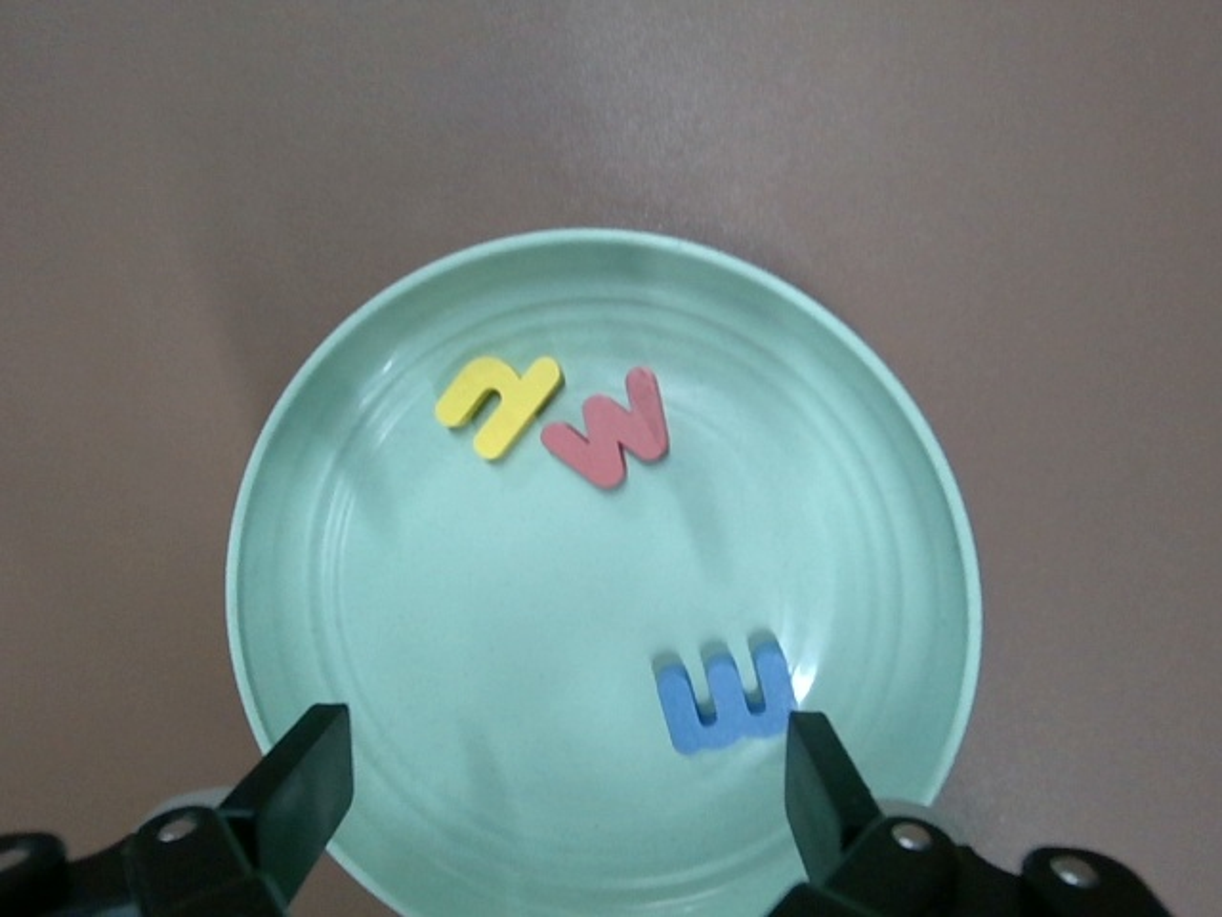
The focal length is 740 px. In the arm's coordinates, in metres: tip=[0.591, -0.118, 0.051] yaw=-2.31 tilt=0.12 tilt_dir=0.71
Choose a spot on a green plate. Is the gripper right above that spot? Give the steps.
Green plate: pixel (480, 631)
Spot straight below the gripper: (602, 666)
Error right in the image ≈ -0.037 m
Error up in the image ≈ 0.010 m
Image right, in the arm's axes = (cos(yaw), sin(yaw)) = (cos(-2.31), sin(-2.31)) = (-0.674, -0.739)
Image up, in the arm's axes = (-sin(yaw), cos(yaw)) = (0.739, -0.674)
Move = error right × image right + error up × image up = -0.037 × (-0.674, -0.739) + 0.010 × (0.739, -0.674) = (0.032, 0.021) m
Target = tip + move = (0.591, -0.118) + (0.032, 0.021) = (0.623, -0.097) m
Distance to move = √(0.032² + 0.021²) = 0.038 m
Lined up (within 0.02 m)? 0.038 ≥ 0.02, so no
